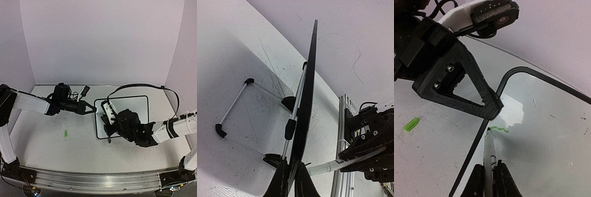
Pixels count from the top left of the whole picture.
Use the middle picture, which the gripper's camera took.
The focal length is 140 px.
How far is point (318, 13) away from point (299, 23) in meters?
0.097

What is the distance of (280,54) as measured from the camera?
0.479 meters

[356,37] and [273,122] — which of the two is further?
[356,37]

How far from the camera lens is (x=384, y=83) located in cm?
60.6

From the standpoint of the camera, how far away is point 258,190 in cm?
20.1

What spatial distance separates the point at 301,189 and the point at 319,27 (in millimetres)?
622

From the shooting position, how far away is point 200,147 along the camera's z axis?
0.171 metres

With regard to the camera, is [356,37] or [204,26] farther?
[356,37]

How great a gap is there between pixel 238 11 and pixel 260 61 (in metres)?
0.261

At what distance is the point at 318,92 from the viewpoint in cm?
55.1

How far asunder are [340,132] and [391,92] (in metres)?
0.388

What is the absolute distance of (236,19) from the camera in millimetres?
396

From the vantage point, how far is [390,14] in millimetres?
432

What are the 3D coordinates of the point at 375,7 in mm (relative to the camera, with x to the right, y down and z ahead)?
(341, -380, 439)

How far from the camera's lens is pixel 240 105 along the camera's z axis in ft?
0.876

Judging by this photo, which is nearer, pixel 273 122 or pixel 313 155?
pixel 273 122

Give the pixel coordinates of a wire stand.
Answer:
[235,102]

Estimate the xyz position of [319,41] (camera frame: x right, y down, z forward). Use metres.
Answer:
(0.108, -0.258, 0.591)
